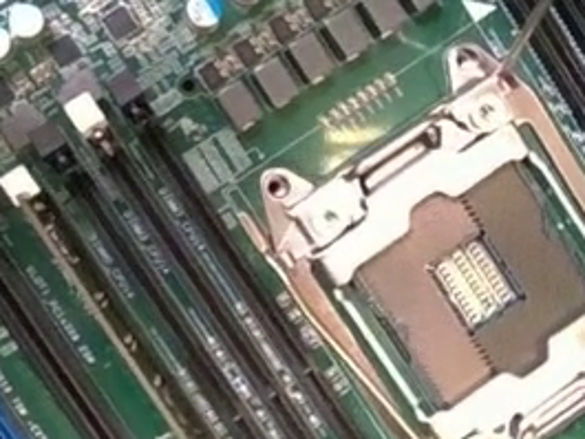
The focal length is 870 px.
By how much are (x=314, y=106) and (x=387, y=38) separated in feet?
0.082

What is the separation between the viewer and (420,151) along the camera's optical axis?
0.219m

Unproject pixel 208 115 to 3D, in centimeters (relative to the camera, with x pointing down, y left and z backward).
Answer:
(-2.5, 2.1, -21.1)

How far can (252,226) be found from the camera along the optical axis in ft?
0.703

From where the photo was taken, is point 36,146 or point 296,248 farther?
point 296,248

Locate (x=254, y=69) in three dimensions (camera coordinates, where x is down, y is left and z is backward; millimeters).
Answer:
(-36, 9, -210)

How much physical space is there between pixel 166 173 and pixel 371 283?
57 millimetres

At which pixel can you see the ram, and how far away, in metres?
[126,356], 0.207 metres

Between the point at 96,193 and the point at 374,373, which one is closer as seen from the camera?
the point at 96,193

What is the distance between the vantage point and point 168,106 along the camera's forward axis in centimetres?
20.9

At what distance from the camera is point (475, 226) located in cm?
22.3

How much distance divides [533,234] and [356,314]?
50 millimetres

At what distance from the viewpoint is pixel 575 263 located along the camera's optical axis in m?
0.229

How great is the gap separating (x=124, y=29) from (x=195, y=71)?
0.020 meters

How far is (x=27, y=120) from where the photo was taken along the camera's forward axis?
0.197 meters

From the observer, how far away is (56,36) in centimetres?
20.3

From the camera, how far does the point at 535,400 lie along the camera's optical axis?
0.741ft
